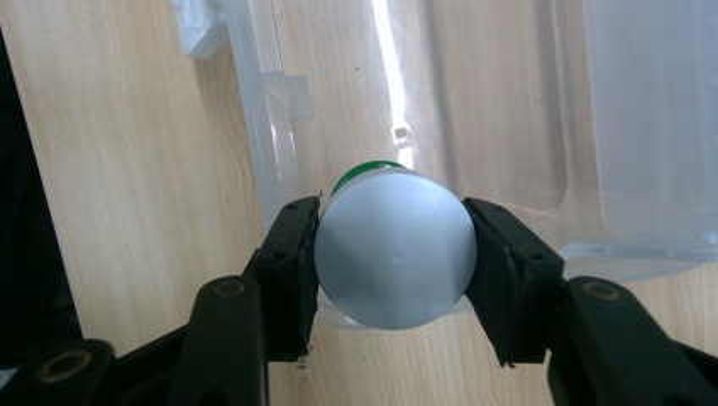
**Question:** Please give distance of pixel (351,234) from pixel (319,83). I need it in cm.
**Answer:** Estimated: 16.9 cm.

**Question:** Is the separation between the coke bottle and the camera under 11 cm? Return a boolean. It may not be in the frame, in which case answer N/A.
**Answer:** N/A

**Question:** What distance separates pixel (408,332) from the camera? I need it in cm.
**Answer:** The depth is 24.9 cm.

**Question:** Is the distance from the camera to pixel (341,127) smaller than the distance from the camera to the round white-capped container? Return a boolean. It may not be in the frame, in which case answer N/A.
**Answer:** False

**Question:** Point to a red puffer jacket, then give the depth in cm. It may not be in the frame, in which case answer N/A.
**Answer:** N/A

